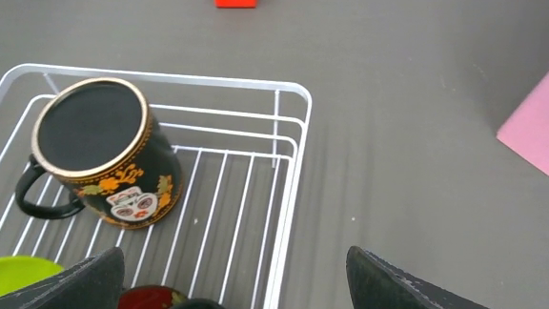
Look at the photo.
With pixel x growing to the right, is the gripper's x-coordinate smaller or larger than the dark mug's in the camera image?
larger

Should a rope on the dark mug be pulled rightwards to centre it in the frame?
yes

